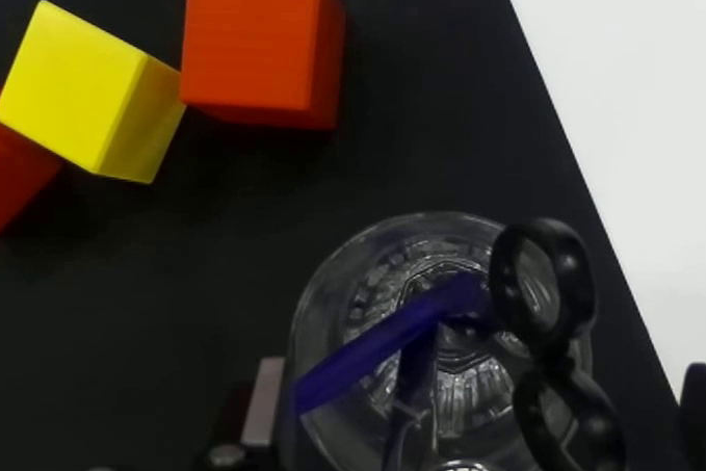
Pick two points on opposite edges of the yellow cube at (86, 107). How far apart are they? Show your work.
Real size ≈ 4.9 cm
Opposite edges: (61, 156), (122, 41)
Apparent size = √((122 − 61)² + (156 − 41)²) = 130 px
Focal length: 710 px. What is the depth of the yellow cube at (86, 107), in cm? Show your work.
Depth = focal length × real size ÷ apparent size = 710 × 4.9 ÷ 130 = 26.8 cm
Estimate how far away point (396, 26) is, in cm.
29.7
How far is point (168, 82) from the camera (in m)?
0.290
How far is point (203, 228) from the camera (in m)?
0.318
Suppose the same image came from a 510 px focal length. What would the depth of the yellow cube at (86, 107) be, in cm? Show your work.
Depth = focal length × real size ÷ apparent size = 510 × 4.9 ÷ 130 = 19.2 cm
